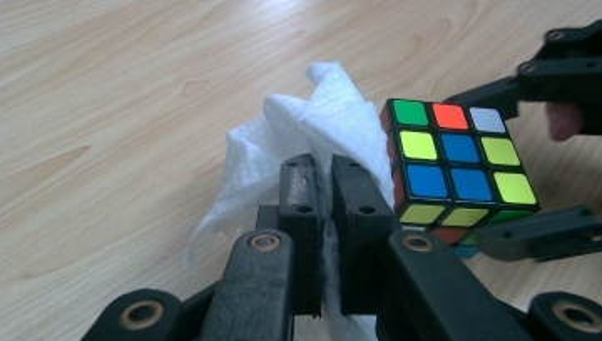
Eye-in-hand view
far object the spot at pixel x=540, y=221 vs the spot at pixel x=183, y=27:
The spot at pixel x=183, y=27.
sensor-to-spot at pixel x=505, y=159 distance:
15.7 cm.
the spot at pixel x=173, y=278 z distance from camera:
16.6 cm.
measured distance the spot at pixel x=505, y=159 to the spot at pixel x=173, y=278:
15.7 cm.
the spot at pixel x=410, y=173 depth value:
14.7 cm.
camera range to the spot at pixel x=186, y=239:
17.8 cm.
